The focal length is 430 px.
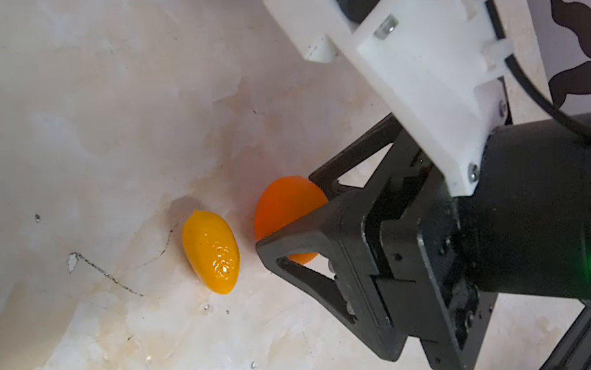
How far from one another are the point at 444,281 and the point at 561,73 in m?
0.54

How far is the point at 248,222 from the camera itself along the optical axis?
231 mm

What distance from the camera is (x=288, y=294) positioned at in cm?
23.9

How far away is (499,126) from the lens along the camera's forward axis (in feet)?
0.54

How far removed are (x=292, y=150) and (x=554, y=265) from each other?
153 mm

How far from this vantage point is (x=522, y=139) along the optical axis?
150mm

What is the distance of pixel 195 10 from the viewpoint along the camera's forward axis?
23.5cm

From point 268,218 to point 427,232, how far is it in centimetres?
10.0

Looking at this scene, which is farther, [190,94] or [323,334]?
[323,334]

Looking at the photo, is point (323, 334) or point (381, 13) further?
point (323, 334)

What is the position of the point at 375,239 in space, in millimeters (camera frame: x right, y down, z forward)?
(26, 18, 146)

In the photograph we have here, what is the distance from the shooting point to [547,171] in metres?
0.14

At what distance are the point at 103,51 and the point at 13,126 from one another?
0.170 ft

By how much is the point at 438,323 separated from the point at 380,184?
48mm

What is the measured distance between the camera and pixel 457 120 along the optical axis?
0.15 metres

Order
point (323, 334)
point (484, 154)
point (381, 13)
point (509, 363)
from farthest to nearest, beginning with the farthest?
point (509, 363) → point (323, 334) → point (484, 154) → point (381, 13)

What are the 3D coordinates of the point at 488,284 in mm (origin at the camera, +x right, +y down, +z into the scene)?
(68, 33, 155)

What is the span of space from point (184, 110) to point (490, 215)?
0.15 m

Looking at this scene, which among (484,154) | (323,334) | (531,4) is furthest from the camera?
(531,4)

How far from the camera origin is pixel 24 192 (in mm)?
167

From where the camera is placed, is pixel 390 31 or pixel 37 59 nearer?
pixel 390 31

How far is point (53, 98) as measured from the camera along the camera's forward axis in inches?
7.14

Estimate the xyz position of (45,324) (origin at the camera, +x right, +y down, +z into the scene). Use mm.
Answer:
(-100, 52, 161)
